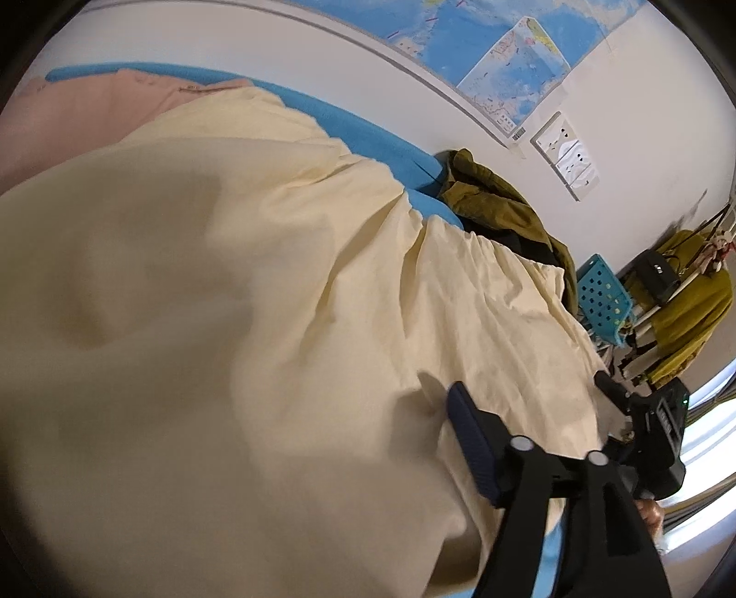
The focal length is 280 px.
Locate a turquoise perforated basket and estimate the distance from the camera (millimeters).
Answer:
(602, 299), 645 millimeters

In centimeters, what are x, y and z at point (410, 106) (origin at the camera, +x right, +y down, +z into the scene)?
(5.6, -27.4, 29.9)

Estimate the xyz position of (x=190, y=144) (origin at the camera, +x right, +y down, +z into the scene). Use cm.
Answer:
(-7.2, -6.9, 8.3)

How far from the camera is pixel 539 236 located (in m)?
0.34

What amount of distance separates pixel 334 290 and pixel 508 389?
10.6 centimetres

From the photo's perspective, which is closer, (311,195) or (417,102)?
(311,195)

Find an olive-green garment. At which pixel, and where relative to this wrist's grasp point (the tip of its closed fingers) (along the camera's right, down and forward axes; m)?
(501,202), offset (0.183, -0.189, 0.208)

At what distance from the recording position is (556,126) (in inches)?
12.85

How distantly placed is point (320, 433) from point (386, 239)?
97mm

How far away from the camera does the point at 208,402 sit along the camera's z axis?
0.06m

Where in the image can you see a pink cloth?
(92, 115)

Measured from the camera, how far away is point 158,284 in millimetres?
70

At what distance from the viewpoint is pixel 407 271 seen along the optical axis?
156 millimetres

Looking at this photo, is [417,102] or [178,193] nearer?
[178,193]

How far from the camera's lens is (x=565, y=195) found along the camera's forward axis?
1.545 feet

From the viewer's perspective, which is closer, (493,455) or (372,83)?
(493,455)

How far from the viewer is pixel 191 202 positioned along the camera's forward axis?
0.262 feet

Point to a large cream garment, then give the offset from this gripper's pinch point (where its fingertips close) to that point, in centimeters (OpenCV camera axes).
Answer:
(230,299), offset (-4.1, -3.9, -5.2)

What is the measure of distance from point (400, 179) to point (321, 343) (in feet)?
1.13

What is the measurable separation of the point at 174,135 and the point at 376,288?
0.11 meters

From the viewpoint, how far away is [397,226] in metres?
0.15
